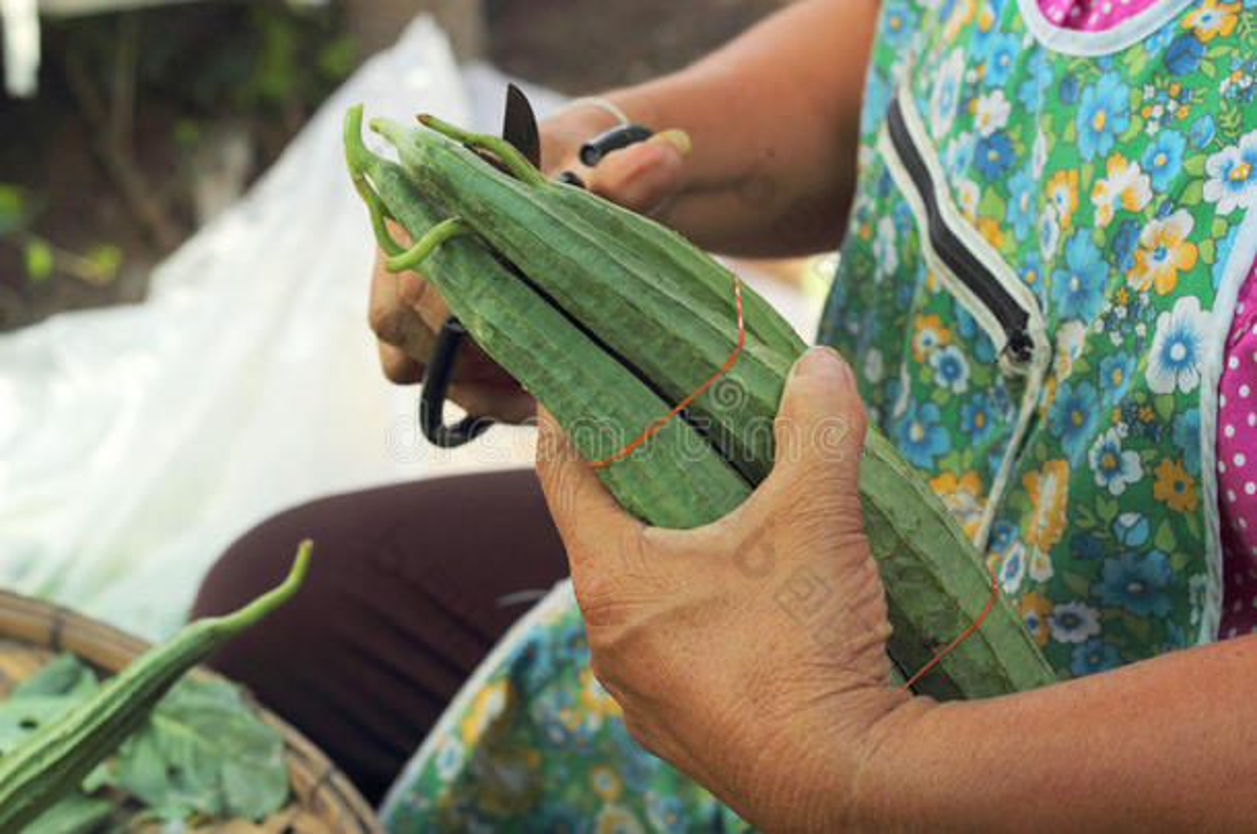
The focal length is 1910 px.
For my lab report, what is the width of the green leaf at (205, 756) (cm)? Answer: about 6.9 cm
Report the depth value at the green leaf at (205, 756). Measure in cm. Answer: about 78.9 cm
